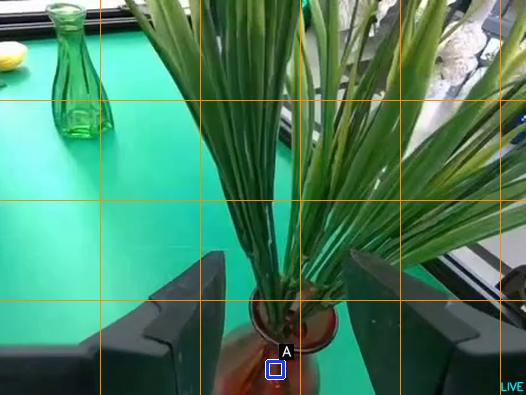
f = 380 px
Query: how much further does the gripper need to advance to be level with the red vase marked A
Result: Approximately 0.067m
